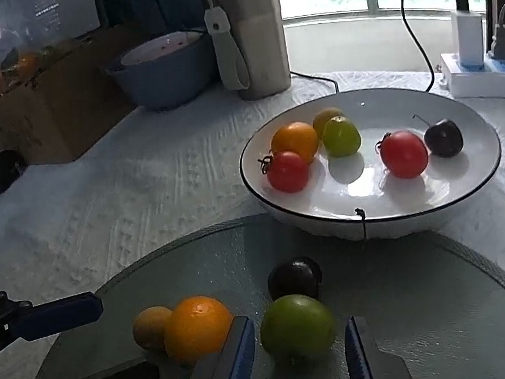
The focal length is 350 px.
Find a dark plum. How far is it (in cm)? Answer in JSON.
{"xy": [295, 277], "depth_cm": 16.1}
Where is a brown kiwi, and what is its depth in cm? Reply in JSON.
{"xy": [150, 327], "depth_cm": 16.1}
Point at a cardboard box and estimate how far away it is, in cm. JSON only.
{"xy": [49, 113], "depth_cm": 33.6}
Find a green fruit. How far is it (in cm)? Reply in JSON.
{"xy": [297, 332], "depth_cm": 14.1}
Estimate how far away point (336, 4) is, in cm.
160.2
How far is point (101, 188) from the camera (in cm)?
32.3
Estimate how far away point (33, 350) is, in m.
0.19
